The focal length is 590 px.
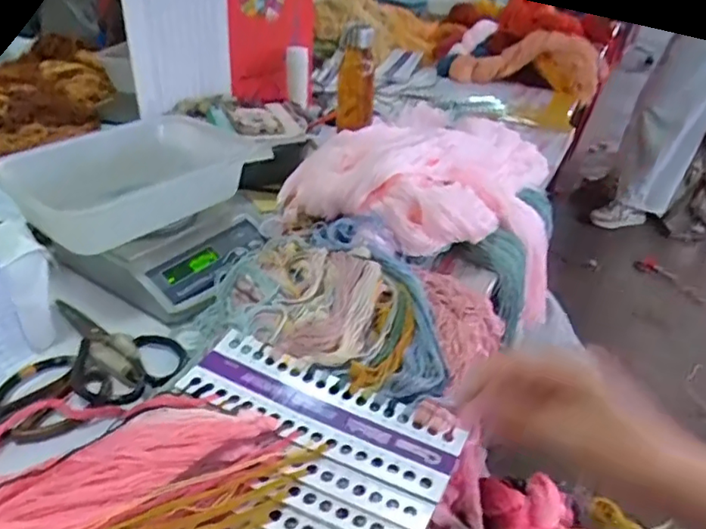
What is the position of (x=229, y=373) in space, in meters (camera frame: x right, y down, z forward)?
(-0.111, 0.098, 0.526)

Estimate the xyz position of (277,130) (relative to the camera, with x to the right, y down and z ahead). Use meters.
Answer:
(-0.119, -0.211, 0.924)

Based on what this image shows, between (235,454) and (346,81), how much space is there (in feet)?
2.449

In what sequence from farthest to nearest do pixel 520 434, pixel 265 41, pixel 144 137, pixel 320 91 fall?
pixel 320 91
pixel 265 41
pixel 144 137
pixel 520 434

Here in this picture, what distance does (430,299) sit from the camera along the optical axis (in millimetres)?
653

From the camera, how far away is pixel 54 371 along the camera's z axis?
589 millimetres

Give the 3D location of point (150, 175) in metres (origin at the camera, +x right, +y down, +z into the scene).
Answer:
(-0.267, -0.117, 0.772)

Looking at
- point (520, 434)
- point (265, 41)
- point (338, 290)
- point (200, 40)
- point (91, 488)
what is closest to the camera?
point (520, 434)

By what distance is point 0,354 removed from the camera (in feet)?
1.929

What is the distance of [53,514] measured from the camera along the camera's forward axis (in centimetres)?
40.9

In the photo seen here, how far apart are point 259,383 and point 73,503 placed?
0.556 ft

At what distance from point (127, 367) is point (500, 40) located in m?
1.322

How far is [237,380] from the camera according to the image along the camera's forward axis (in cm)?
51.9

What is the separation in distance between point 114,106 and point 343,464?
96.0 centimetres

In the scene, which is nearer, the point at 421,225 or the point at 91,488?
the point at 91,488

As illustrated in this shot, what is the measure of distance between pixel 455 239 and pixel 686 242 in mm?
1689

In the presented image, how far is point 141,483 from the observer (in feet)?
1.383

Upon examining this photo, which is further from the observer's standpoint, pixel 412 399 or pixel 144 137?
pixel 144 137

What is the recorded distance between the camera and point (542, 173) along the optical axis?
1024 millimetres

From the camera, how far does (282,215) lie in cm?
82.0

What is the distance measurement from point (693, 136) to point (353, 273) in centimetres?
208.0

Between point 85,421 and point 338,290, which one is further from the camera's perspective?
point 338,290

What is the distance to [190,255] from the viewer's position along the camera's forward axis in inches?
27.97
